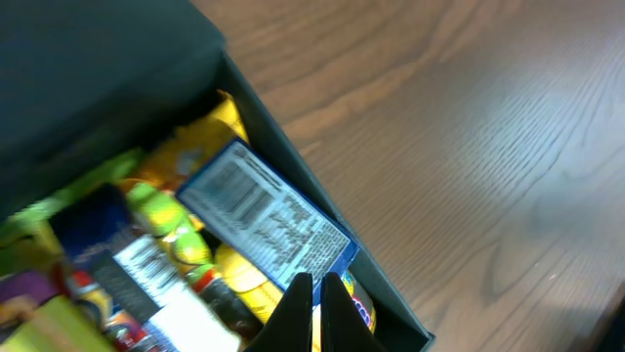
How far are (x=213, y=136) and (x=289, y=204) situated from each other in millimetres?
52

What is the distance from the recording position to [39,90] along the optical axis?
10.8cm

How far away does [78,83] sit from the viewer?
11.1 cm

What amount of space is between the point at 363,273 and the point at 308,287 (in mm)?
100

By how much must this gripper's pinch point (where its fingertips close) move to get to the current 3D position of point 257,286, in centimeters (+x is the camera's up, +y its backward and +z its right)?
(-2.1, -6.2, -2.8)

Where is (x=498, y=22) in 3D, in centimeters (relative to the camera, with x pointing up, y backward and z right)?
(15.5, -31.6, 18.4)

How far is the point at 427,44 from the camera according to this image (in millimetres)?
277

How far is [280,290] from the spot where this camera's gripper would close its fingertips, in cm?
4.0

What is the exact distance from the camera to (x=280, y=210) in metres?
0.14

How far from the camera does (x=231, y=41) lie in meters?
0.21

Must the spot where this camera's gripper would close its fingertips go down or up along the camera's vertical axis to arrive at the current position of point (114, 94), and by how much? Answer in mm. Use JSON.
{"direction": "up", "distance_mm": 63}

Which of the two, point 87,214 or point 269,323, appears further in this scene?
point 87,214

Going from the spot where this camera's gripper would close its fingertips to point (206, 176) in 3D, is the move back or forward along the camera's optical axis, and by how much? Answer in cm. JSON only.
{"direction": "forward", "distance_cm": 3.8}

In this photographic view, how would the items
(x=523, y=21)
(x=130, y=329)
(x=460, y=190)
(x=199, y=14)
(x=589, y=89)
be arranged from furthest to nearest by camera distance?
1. (x=589, y=89)
2. (x=523, y=21)
3. (x=460, y=190)
4. (x=130, y=329)
5. (x=199, y=14)

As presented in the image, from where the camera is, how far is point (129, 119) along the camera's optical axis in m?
0.13

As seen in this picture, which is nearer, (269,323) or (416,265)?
(269,323)

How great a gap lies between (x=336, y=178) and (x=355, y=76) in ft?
0.27

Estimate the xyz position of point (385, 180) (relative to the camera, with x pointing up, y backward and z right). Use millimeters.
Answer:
(-3, -255, 56)

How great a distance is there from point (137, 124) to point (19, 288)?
0.08 meters

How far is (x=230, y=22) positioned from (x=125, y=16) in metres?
0.10

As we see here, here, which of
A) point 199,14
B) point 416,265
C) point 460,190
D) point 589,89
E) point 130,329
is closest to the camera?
point 199,14

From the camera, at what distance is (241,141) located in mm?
143

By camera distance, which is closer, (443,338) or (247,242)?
(247,242)

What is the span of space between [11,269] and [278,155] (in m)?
0.13

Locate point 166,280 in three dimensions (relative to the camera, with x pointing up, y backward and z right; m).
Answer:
(-0.047, -0.143, -0.068)

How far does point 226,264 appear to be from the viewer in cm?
16.4

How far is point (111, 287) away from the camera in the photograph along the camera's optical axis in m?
0.14
